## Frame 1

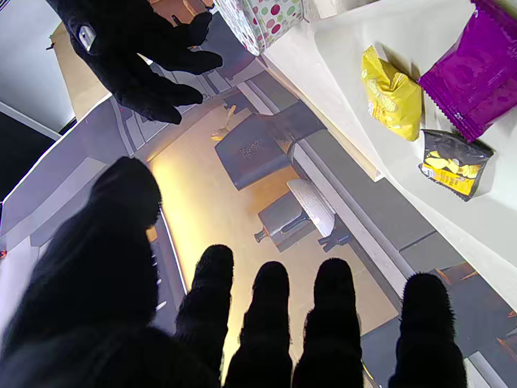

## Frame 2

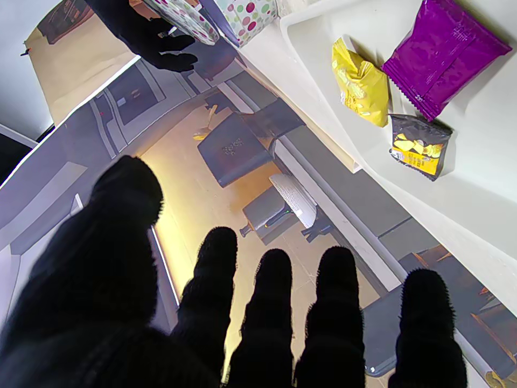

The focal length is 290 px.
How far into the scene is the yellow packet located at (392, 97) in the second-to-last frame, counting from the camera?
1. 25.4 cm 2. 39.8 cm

1

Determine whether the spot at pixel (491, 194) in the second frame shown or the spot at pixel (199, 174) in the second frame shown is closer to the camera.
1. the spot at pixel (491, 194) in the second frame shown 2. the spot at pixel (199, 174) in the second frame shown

1

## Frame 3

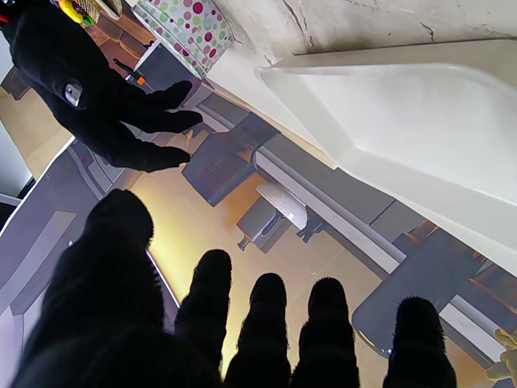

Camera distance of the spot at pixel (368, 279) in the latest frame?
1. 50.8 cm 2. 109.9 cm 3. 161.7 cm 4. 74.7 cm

1

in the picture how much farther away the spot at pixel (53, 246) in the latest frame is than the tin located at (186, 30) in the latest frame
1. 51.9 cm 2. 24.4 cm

1

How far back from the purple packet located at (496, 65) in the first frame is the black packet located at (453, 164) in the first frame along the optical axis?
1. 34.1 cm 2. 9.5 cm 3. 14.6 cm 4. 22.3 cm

2

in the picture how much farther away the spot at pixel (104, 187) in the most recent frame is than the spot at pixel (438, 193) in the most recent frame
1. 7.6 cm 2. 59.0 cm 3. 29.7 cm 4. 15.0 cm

2

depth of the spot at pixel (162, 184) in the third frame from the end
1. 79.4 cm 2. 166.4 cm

1

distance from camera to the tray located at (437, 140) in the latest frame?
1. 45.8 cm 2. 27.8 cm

2

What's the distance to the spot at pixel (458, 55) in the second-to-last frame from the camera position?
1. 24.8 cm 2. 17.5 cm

2

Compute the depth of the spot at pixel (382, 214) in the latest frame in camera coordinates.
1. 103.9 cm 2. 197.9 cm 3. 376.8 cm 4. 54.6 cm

4

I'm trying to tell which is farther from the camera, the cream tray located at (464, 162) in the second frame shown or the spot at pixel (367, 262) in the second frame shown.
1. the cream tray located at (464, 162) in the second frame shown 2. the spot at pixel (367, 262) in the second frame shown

2

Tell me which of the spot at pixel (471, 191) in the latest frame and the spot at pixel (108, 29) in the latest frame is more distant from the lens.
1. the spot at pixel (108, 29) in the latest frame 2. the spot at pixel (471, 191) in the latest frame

1

